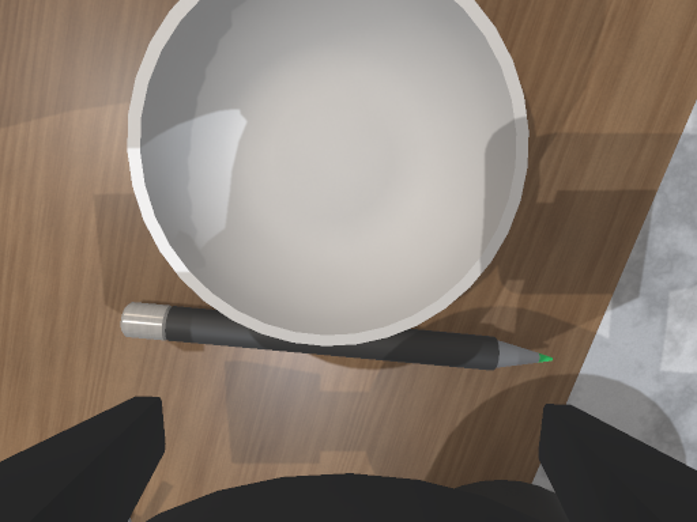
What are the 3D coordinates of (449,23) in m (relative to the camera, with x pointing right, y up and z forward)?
(0.025, 0.058, 0.112)

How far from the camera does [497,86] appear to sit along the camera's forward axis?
11.2cm

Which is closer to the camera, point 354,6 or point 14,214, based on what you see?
point 354,6

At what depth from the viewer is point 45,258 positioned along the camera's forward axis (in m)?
0.14

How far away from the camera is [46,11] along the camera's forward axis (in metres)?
0.13

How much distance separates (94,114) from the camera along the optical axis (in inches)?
5.37

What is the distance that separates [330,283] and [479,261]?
0.04 m

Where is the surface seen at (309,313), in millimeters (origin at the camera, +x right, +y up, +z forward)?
(-11, -15, 128)

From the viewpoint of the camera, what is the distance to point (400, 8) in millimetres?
115

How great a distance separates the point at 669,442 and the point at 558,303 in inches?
2.73

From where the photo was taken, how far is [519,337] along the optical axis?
15.5cm

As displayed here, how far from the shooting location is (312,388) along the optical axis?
0.16 metres

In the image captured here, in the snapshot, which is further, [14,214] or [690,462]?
[690,462]

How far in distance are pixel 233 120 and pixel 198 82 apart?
15 mm

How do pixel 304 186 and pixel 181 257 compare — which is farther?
pixel 304 186

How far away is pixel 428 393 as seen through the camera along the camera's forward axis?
0.16 meters
